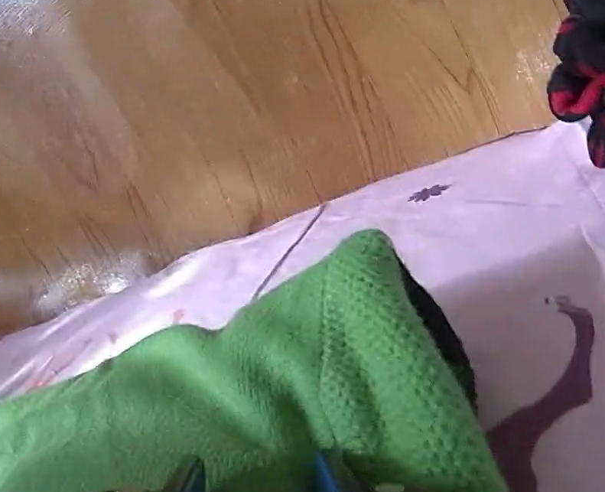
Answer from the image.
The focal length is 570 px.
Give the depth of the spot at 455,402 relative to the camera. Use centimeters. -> Depth: 11.8 cm.
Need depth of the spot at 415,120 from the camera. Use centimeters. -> Roughly 47.4 cm.
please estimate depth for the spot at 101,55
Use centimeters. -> 50.9 cm from the camera.
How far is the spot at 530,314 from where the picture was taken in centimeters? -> Maybe 21.2 cm.
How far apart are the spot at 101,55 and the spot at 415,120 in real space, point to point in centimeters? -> Around 29.8 cm.
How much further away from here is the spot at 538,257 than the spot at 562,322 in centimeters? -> Estimated 4.8 cm.
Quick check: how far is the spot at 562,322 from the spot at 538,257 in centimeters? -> Approximately 5.4 cm.
